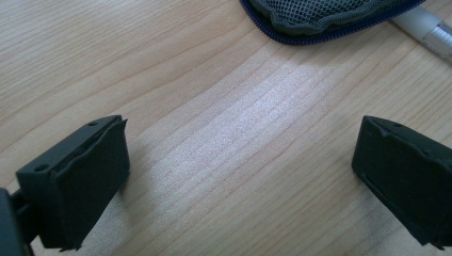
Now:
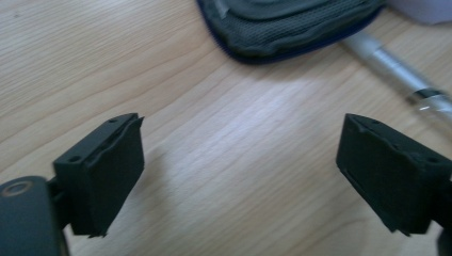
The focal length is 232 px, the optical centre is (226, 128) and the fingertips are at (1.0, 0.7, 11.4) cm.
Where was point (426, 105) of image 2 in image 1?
out of view
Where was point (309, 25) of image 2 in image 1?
out of view
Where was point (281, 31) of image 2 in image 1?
[333, 5]
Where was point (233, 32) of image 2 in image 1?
[277, 8]
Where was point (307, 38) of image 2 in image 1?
[362, 14]
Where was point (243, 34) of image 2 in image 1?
[289, 10]
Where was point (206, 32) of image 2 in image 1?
[243, 11]
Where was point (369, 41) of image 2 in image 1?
[426, 17]
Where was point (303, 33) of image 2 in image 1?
[357, 7]
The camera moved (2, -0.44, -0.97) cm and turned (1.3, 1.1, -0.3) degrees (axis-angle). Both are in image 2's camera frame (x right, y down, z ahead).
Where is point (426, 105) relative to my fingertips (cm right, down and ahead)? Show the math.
Match in image 1: out of view, so can't triangulate
Depth by eye ≈ 12.1 cm
Right of the camera ≈ 10.6 cm
Down from the camera ≈ -1.2 cm
Offset = (right, down, depth) - fingertips = (10.6, -1.2, 12.1) - (1.0, 0.7, 11.4) = (9.6, -1.9, 0.7) cm
Between the fingers? no
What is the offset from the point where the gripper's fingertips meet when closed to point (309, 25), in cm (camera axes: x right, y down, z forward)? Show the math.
Match in image 1: out of view, so can't triangulate
Depth by eye ≈ 12.2 cm
Right of the camera = (x - centre x) · depth / focal length = (309 - 226) · 12.2 / 232 = 4.4 cm
Down from the camera = (y - centre y) · depth / focal length = (25 - 128) · 12.2 / 232 = -5.4 cm
Offset = (right, down, depth) - fingertips = (4.4, -5.4, 12.2) - (1.0, 0.7, 11.4) = (3.4, -6.1, 0.8) cm
Between the fingers? no
